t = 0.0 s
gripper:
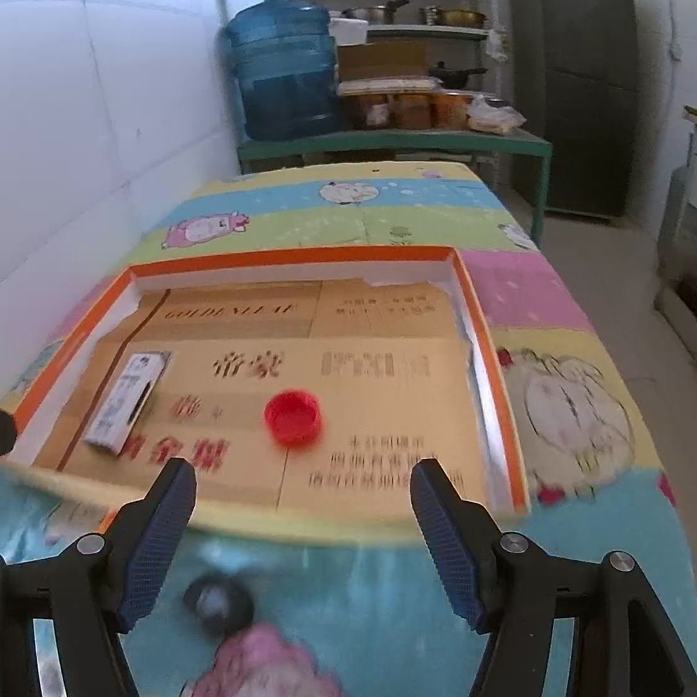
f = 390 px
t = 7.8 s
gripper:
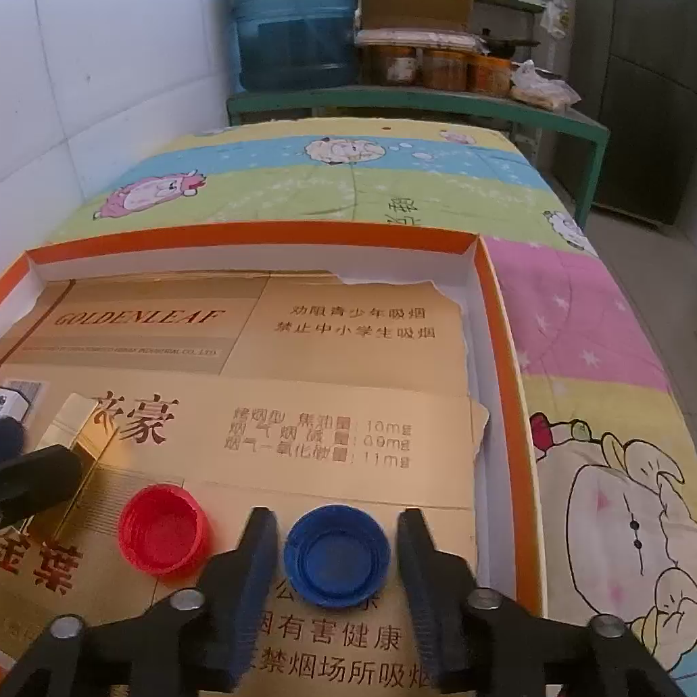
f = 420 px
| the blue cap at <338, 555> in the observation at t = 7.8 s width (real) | 0.030 meters |
